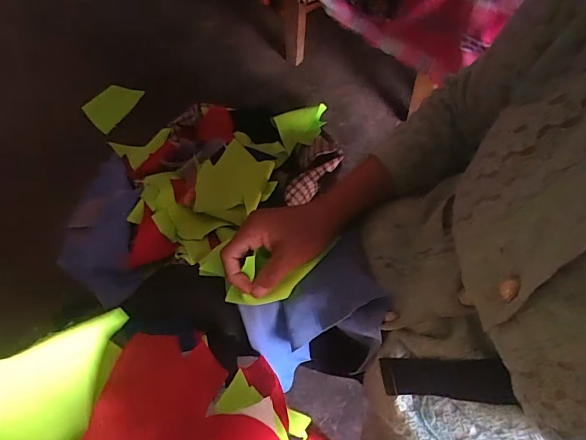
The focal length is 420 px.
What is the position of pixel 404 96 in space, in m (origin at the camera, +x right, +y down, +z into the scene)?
(0.283, -0.311, 1.073)

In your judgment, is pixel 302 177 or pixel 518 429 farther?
pixel 302 177

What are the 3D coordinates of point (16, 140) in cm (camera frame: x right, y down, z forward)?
(-82.0, -23.4, 125.8)

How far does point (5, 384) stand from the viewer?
190 millimetres

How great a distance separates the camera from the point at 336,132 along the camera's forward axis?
1035mm

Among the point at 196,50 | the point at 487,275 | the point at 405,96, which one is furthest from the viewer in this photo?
the point at 196,50

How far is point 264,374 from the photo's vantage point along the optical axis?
41.6 centimetres

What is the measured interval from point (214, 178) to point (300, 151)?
0.654 feet

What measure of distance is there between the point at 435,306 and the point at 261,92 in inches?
34.85

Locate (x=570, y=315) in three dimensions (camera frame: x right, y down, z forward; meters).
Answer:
(0.151, 0.052, 0.231)

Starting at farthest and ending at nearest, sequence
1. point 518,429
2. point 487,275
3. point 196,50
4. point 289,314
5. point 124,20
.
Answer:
1. point 124,20
2. point 196,50
3. point 289,314
4. point 518,429
5. point 487,275

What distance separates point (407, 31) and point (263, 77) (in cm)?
50.1

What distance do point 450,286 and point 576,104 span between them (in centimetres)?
15.6

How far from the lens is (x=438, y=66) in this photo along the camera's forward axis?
713 mm

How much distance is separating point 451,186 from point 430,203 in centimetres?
2.9

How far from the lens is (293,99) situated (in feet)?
3.623

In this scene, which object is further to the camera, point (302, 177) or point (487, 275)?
point (302, 177)

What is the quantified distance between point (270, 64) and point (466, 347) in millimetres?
987

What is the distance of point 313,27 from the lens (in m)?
1.105

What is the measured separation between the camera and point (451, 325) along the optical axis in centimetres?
32.6

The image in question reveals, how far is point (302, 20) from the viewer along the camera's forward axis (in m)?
0.991

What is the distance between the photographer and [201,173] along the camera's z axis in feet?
2.800

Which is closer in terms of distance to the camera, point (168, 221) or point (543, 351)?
point (543, 351)
